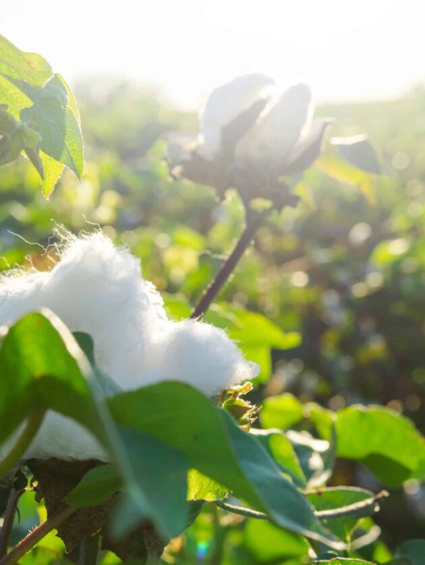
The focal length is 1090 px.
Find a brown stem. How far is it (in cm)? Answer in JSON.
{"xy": [228, 266], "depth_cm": 43.8}
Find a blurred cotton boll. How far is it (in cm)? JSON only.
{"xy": [252, 139], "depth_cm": 44.1}
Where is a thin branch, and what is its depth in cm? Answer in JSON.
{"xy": [318, 514], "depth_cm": 36.7}
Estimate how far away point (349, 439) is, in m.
0.49
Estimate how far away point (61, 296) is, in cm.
29.7
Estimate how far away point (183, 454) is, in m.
0.26
